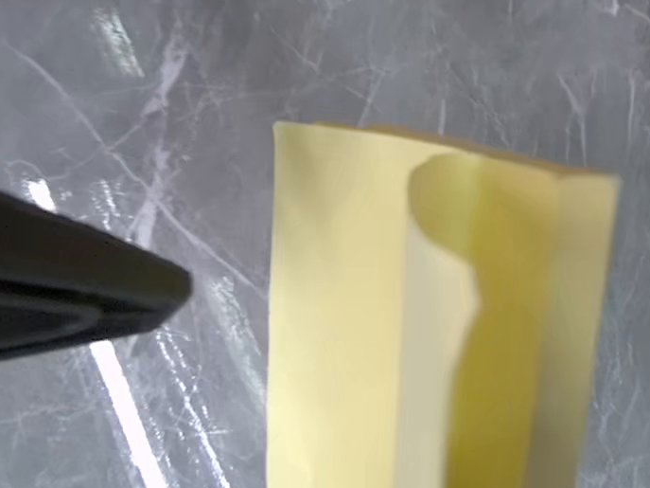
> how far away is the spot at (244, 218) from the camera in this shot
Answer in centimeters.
22.6 cm.
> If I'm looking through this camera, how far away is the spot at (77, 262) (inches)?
Somewhere near 3.4 in.
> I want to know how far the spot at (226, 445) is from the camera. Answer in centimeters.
Roughly 22.9 cm from the viewpoint.
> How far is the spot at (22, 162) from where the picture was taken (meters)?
It's 0.234 m away.
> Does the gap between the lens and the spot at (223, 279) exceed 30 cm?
No
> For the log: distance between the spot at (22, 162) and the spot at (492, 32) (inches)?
approx 6.7 in
